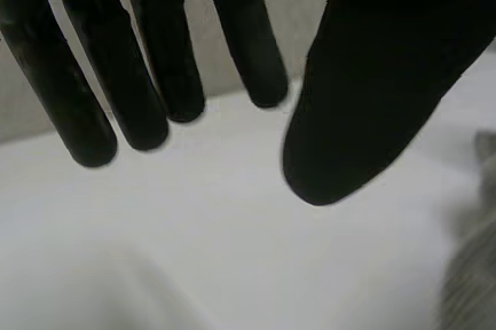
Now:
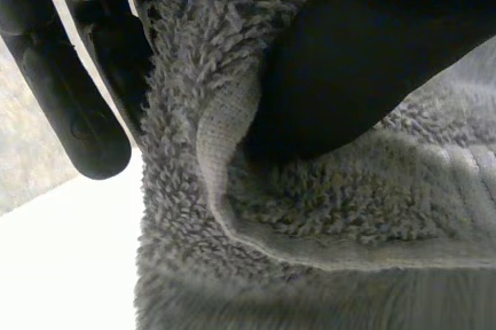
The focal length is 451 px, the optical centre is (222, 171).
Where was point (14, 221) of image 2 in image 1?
out of view
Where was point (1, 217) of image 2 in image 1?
out of view
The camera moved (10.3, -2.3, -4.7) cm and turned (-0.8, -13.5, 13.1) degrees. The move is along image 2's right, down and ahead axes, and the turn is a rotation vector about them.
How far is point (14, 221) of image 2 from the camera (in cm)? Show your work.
In image 1: out of view, so can't triangulate
Estimated depth ≈ 58.9 cm
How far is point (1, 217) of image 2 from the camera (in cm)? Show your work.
In image 1: out of view, so can't triangulate
Estimated depth ≈ 63.2 cm
